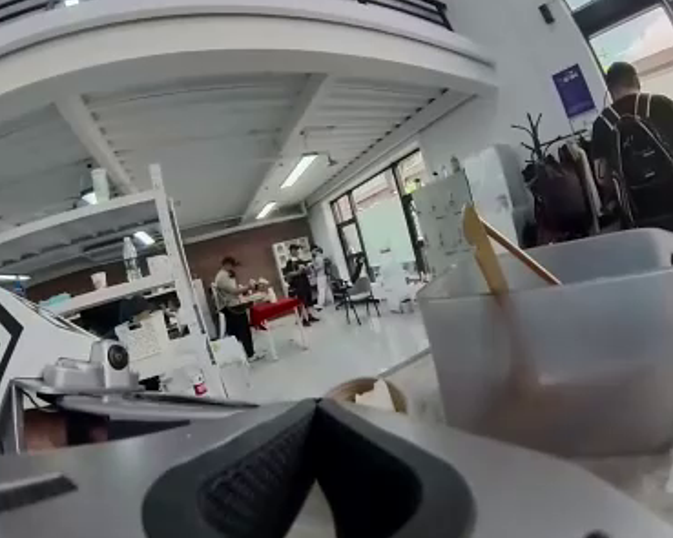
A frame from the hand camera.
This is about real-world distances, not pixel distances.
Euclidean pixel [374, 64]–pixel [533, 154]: 1.74 m
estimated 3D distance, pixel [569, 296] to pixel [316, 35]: 2.15 m
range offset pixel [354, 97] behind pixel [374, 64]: 0.93 m
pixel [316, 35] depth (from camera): 1.57 m
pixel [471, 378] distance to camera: 0.33 m
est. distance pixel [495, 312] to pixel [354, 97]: 3.19 m
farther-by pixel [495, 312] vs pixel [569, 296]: 0.06 m
